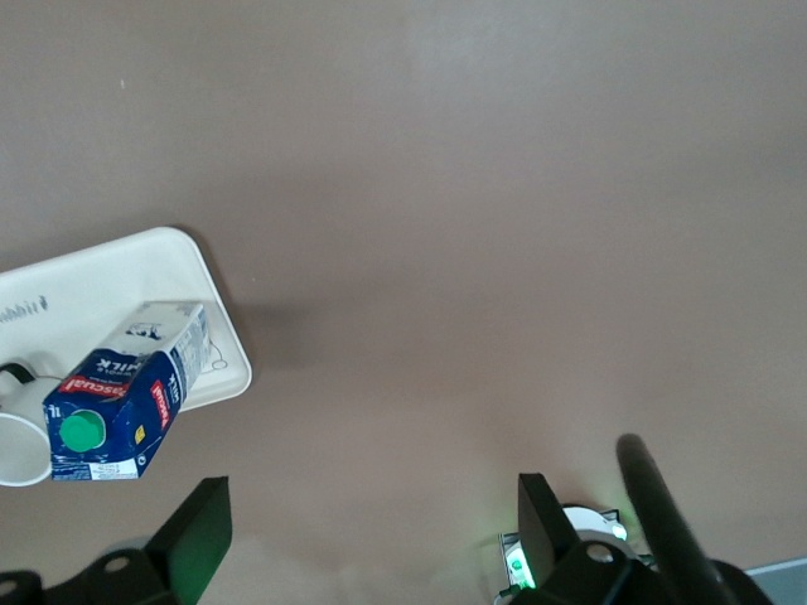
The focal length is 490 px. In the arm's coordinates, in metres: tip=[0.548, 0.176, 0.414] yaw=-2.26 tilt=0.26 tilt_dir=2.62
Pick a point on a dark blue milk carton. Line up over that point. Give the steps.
Dark blue milk carton: pixel (110, 412)
Where the gripper would land: (375, 223)
Gap right in the picture ≈ -0.214 m
Gap up in the picture ≈ -0.102 m
Picture right, in the arm's axes = (cos(yaw), sin(yaw)) = (cos(-2.26), sin(-2.26)) = (-0.636, -0.772)
Picture up, in the arm's axes = (-sin(yaw), cos(yaw)) = (0.772, -0.636)
Move = gap right × picture right + gap up × picture up = -0.214 × (-0.636, -0.772) + (-0.102) × (0.772, -0.636) = (0.057, 0.230) m
New position = tip + move = (0.548, 0.176) + (0.057, 0.230) = (0.605, 0.406) m
Distance to move = √(0.057² + 0.230²) = 0.237 m
Lined up already (within 0.02 m)? 0.237 ≥ 0.02, so no
